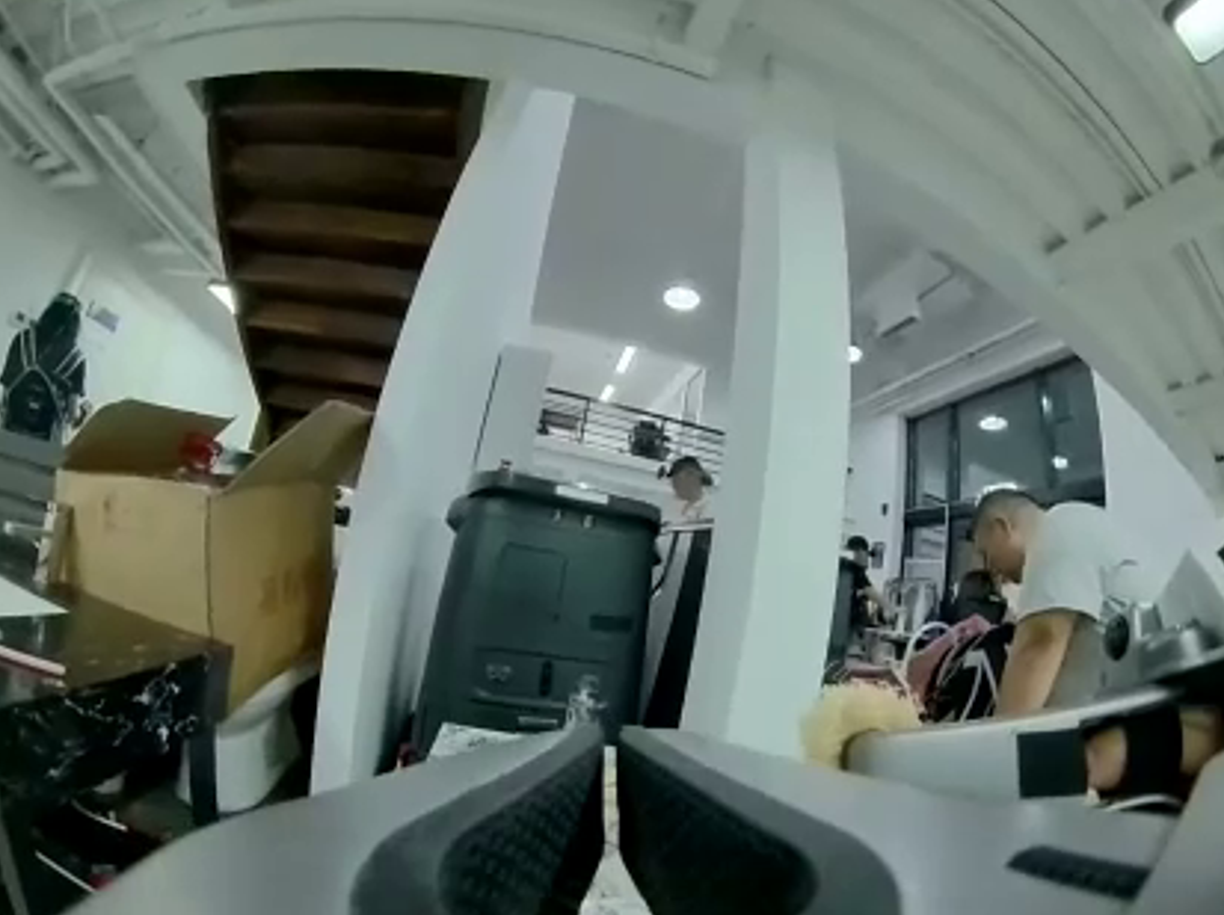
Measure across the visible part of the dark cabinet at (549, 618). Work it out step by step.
True span ≈ 54.6 cm
Edge pixels: (437, 605), (648, 631)
Apparent span = √((648 - 437)² + (631 - 605)²) = 213 px
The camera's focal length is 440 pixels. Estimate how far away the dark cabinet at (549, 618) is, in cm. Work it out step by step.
Distance = focal length · true span / apparent span = 440 · 54.6 / 213 = 112.8 cm
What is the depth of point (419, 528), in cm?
125.0
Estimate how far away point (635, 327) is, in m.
5.590
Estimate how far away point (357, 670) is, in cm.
90.2
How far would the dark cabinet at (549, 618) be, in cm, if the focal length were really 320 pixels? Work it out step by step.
Distance = focal length · true span / apparent span = 320 · 54.6 / 213 = 82.0 cm
